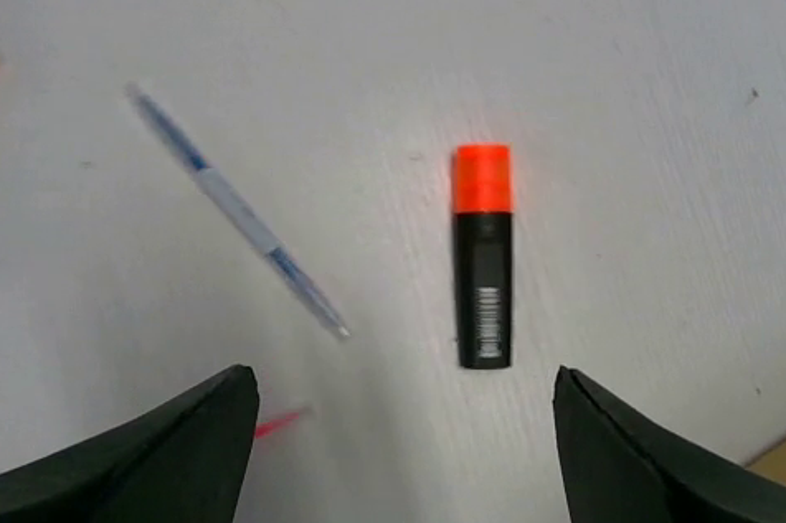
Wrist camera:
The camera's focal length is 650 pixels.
Operator: How far should I advance the hand so its fingertips are level with the blue pen?
Robot: Approximately 15.4 cm.
Operator: Relative to the gripper, how far over to the left or right is the blue pen?
Robot: Left: 9.7 cm.
Operator: left or right of the jaws: the marker seen at (481, 167)
Robot: Right.
Operator: Question for the scene: gripper goes 20 cm ahead in its facing direction — is the marker seen at (481, 167) still beyond it? Yes or no?
Robot: No.
